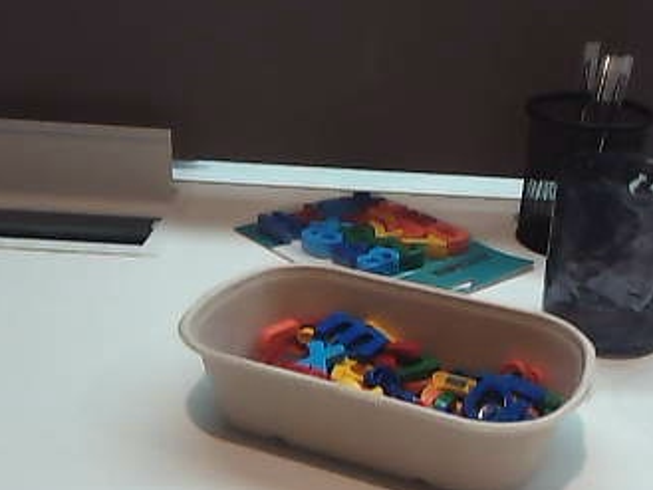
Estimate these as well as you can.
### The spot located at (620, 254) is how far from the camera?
around 47.4cm

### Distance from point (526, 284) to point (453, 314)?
around 15.1cm

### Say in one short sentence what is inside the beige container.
Colourful plastic letter-like pieces are inside the beige container.

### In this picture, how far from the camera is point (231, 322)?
around 45.2cm

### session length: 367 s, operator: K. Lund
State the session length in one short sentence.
The session length is 367 s.

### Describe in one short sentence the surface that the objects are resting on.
The objects are resting on a white tabletop.

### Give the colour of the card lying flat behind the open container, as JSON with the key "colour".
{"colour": "teal"}

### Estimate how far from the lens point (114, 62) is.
around 70.7cm

